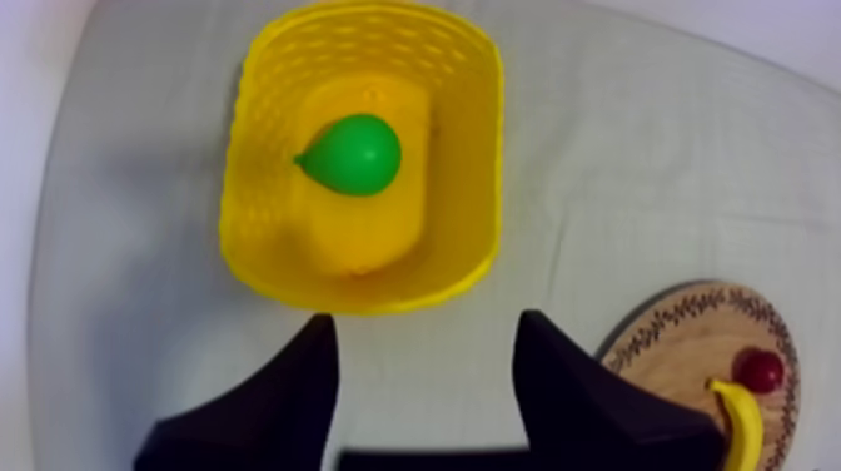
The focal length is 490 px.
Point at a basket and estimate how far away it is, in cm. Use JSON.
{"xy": [378, 254], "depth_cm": 42.6}
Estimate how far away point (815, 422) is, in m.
0.437
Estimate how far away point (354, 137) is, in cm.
36.5
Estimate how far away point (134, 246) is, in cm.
41.6
